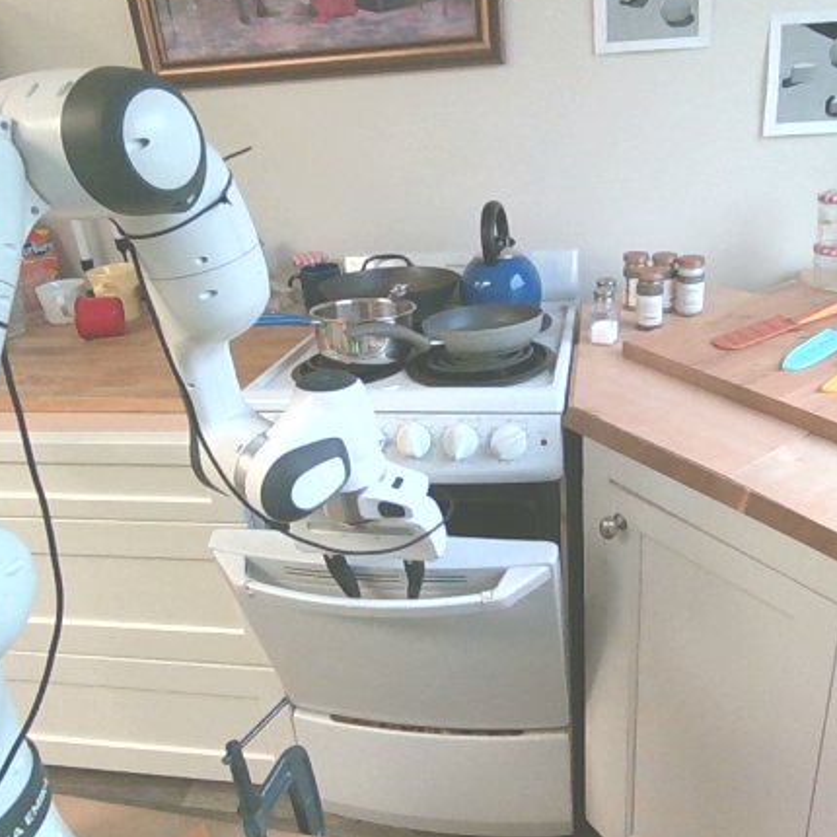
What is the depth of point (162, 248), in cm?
64.1
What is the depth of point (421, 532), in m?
0.913
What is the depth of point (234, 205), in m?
0.662
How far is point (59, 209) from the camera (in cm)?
55.1
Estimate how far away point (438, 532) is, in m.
0.938
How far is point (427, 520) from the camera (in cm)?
91.5
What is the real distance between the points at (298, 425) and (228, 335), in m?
0.149
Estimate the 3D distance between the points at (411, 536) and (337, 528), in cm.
9.9
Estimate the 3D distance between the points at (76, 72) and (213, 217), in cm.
15.1
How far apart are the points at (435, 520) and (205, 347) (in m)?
0.360
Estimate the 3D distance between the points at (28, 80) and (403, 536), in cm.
60.9
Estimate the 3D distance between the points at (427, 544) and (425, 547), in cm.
1.0
